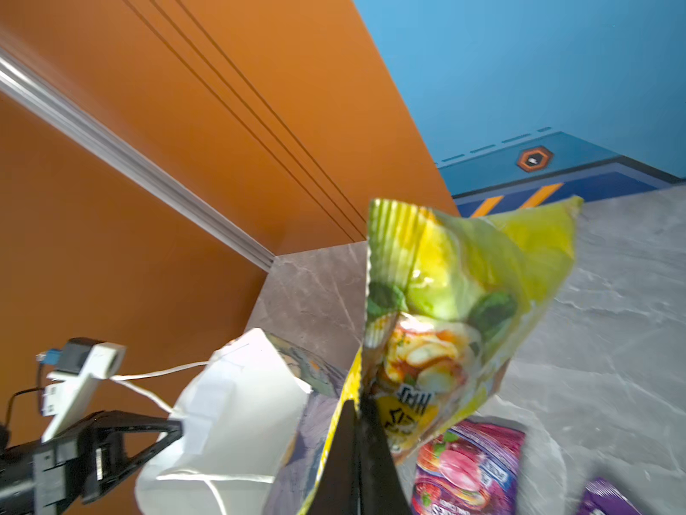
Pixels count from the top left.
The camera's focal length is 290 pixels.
- For this image, determine the depth of the surface at [524, 437]. In centimeters, please. Answer in a sentence.
- I'd estimate 34.6 centimeters.
- State how much farther from the camera the surface at [203, 282] is than the surface at [626, 353]. In centimeters, please. Answer in a sentence.
- The surface at [203, 282] is 46.9 centimeters farther back.
- Please compare the surface at [48, 23] and the surface at [230, 421] and say which is nearer to the camera. Answer in a sentence.
- The surface at [230, 421] is closer.
- How far off is the surface at [657, 292] from whoever took this picture? In centimeters, please. Tell me briefly.
- Close to 33.4 centimeters.
- Let me know whether the surface at [386, 327] is farther from the camera than 13 centimeters. Reply YES or NO.
- NO
- So how far is the surface at [626, 353] from the surface at [230, 421]? In centimeters, please. Answer in a sentence.
- The distance is about 49.2 centimeters.
